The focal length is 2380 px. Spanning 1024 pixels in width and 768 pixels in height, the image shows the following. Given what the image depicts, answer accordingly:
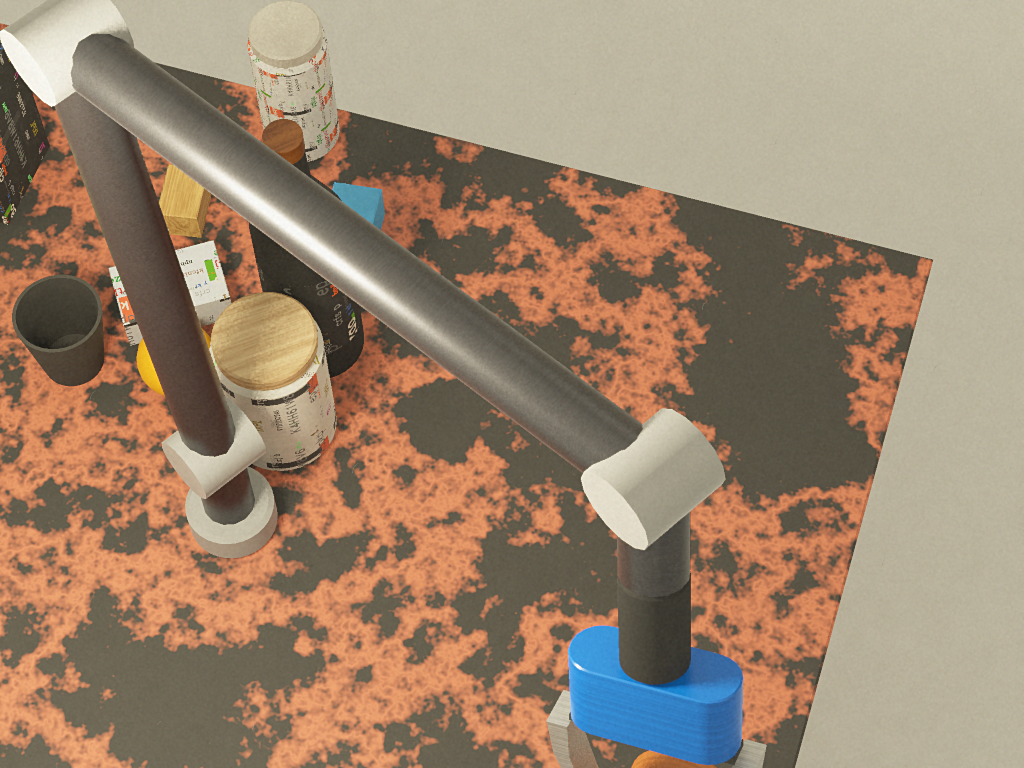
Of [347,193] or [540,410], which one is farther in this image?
[347,193]

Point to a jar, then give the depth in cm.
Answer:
[276,376], 181.6 cm

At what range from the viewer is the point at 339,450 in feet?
6.404

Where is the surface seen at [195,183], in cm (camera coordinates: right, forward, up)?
(-27.1, 204.2, 17.2)

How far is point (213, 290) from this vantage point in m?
1.986

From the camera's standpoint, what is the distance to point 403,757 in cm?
182.4

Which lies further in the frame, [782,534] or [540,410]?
[782,534]

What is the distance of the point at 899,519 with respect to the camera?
2.757m

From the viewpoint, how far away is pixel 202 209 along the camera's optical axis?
6.706ft

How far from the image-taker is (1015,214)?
295.5 centimetres

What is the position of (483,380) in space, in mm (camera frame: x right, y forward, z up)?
(-16, 1322, 2)

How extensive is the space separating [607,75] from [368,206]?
1107mm

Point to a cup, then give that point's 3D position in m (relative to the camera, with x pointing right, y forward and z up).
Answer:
(62,328), at (-0.377, 1.996, 0.047)

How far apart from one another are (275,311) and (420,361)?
18.6cm

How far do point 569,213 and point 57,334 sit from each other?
44.8cm

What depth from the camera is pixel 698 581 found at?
1.890 m

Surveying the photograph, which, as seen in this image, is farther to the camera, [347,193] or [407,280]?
[347,193]

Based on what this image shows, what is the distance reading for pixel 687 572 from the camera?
1343mm

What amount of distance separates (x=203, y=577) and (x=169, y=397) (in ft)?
0.754
